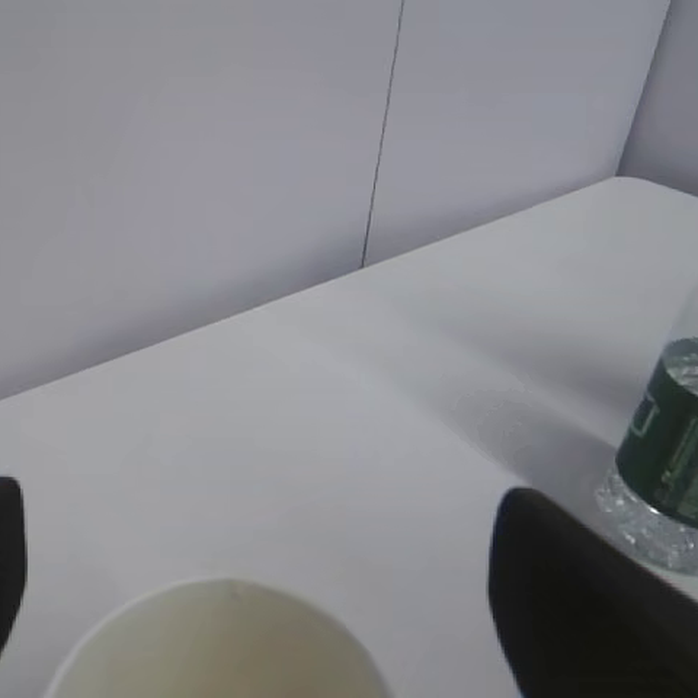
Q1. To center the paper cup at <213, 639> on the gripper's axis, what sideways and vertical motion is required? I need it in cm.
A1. Left 1.1 cm / down 5.1 cm

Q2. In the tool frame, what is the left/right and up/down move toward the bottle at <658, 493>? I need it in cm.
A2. Right 15.6 cm / down 9.1 cm

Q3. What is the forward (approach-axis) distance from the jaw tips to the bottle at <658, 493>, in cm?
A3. 14.1 cm

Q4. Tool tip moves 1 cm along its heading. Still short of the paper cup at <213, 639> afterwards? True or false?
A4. True

